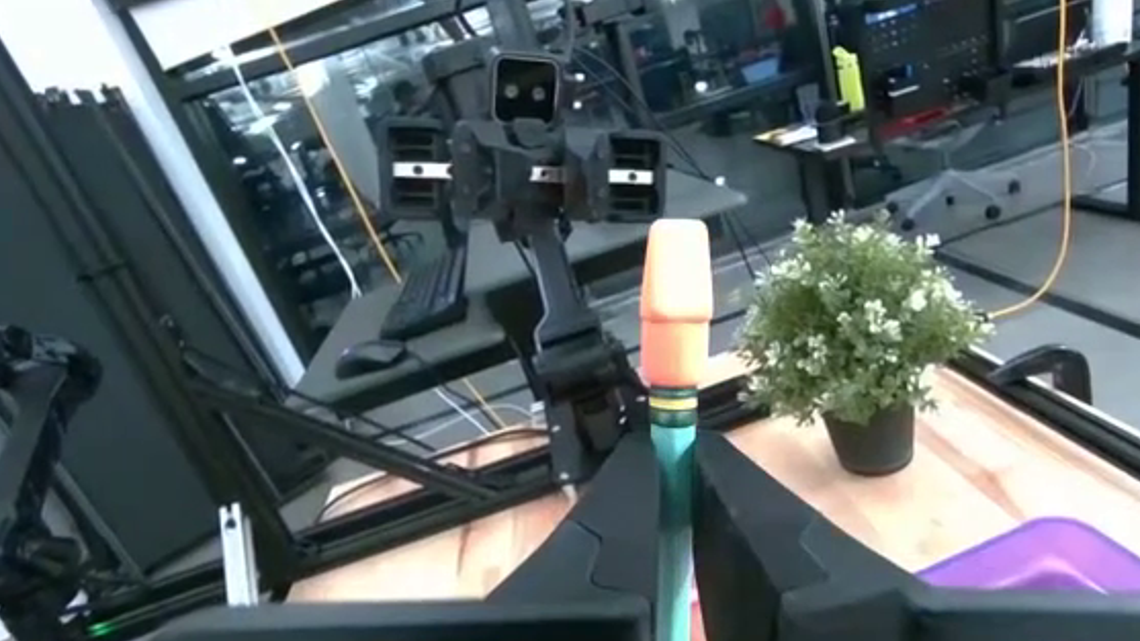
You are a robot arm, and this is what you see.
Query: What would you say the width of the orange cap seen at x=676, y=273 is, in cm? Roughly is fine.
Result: approximately 1 centimetre
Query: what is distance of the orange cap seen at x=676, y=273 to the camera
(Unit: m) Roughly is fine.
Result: approximately 0.10 metres
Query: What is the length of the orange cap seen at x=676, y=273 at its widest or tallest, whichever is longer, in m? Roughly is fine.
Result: approximately 0.03 metres
